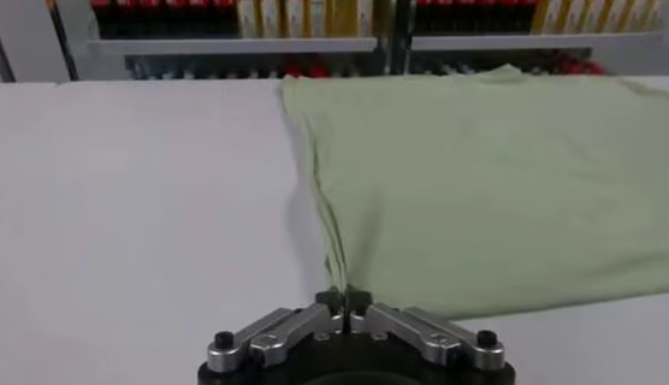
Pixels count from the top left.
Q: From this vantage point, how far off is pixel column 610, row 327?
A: 9.5 inches
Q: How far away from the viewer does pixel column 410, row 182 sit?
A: 14.6 inches
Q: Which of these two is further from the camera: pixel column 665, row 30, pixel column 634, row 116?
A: pixel column 665, row 30
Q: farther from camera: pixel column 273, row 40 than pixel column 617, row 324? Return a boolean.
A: true
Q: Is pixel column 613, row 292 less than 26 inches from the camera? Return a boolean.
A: true
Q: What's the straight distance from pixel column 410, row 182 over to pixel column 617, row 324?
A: 7.3 inches
